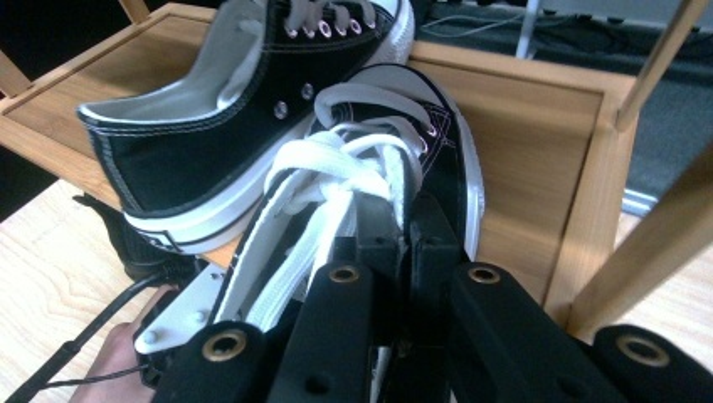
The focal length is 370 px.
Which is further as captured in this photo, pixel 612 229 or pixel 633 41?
pixel 633 41

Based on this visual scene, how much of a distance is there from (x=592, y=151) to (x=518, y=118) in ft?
0.152

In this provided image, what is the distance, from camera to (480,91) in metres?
0.247

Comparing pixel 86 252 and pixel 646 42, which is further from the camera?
pixel 646 42

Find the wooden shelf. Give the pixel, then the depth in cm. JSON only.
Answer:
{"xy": [522, 143], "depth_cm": 21.3}

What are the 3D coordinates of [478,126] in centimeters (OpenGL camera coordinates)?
(7.7, 4.7, -22.7)

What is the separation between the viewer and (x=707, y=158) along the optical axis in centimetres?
8.1

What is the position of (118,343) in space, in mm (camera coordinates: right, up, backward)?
(-170, -101, -260)

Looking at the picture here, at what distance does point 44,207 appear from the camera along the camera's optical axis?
19.81 inches

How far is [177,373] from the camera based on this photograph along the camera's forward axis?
52 millimetres

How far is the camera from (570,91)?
0.773ft

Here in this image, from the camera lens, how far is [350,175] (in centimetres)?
10.8

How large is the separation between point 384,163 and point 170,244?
0.398ft

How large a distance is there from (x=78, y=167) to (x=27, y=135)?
0.256 ft

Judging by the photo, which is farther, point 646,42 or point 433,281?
point 646,42

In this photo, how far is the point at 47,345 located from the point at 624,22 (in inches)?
88.28

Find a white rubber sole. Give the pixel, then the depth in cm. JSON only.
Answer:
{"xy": [207, 227], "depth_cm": 17.1}

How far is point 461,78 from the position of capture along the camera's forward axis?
25.8 cm

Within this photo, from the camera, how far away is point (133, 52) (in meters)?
0.350
